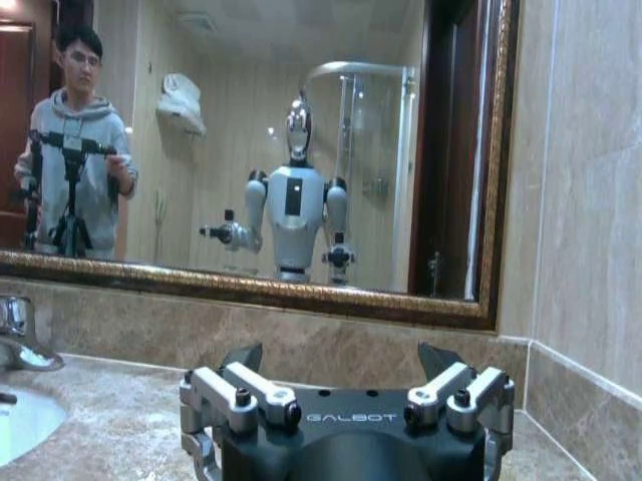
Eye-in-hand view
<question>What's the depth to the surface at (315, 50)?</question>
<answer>Approximately 278.2 cm.</answer>
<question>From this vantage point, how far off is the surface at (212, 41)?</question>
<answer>Approximately 278.8 cm.</answer>
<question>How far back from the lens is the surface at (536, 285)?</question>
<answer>Approximately 74.2 cm.</answer>
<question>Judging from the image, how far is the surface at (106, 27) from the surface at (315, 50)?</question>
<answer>Approximately 150.9 cm.</answer>
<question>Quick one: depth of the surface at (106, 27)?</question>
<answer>Approximately 210.7 cm.</answer>
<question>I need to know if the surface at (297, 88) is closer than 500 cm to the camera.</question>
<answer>Yes.</answer>
